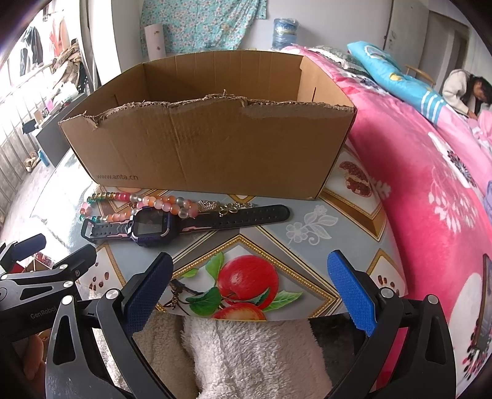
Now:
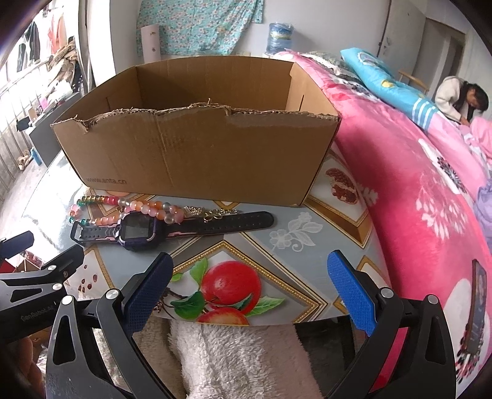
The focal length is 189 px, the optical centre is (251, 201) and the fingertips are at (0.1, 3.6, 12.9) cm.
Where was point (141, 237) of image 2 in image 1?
[154, 233]
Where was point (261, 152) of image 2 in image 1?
[277, 143]
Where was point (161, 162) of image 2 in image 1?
[174, 156]
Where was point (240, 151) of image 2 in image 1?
[255, 142]
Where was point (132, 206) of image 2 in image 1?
[144, 202]
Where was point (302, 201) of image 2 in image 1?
[317, 194]
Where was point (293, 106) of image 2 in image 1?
[305, 98]
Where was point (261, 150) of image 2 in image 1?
[277, 142]
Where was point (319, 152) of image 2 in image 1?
[336, 144]
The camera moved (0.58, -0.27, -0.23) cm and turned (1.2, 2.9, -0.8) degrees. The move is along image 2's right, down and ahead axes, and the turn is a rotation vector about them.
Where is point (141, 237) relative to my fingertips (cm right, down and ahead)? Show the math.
In image 1: (154, 233)
Lens distortion: too large to triangulate
Estimated depth ≈ 15.1 cm
Right of the camera ≈ -10.2 cm
Down from the camera ≈ 3.3 cm
Offset = (right, down, depth) − fingertips = (-10.2, 3.3, 15.1) − (0.1, 3.6, 12.9) = (-10.3, -0.3, 2.2) cm
Between the fingers? no
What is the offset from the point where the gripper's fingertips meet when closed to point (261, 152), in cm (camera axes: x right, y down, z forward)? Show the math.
In image 1: (277, 143)
Lens distortion: small
With the camera's turn undone = (277, 143) rotated by (-1.2, -2.9, 0.8) degrees = (268, 148)
Disparity in x = 268 − 261 = 7 px, too small to triangulate
Estimated depth ≈ 14.4 cm
Right of the camera ≈ 0.8 cm
Down from the camera ≈ -3.9 cm
Offset = (right, down, depth) − fingertips = (0.8, -3.9, 14.4) − (0.1, 3.6, 12.9) = (0.7, -7.5, 1.5) cm
Between the fingers? no
